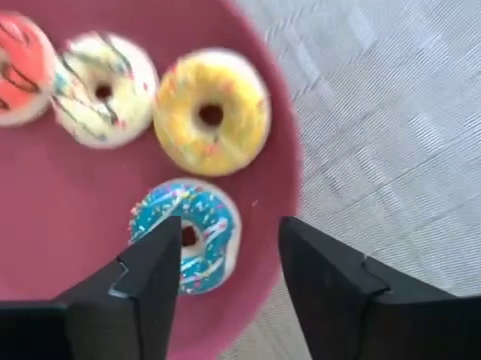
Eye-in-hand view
**Question:** Should a gripper that must stay clear of the tiny red donut at (1, 50) avoid moving right from the yellow donut at (212, 78), as seen by the camera?
**Answer:** No

**Question:** If y grows downward from the top of the photo, does the tiny red donut at (1, 50) have a smaller y than the tiny blue donut at (185, 198)?
**Answer:** Yes

**Question:** Drawing a vertical line through the tiny red donut at (1, 50), how many of the tiny blue donut at (185, 198) and the tiny red donut at (1, 50) lie strictly to its left in the picture: none or one?
**Answer:** None

